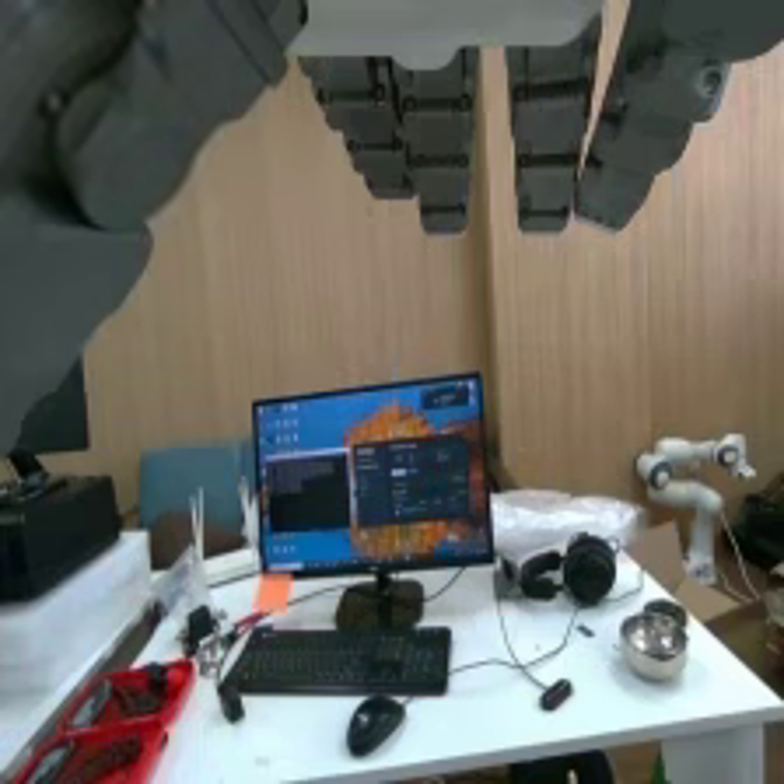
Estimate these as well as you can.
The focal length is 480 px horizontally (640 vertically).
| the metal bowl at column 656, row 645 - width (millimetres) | 107 |
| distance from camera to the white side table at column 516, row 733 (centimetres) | 76.4 |
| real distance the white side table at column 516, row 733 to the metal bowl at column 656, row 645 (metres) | 0.285 |
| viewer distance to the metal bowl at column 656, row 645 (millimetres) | 836 |
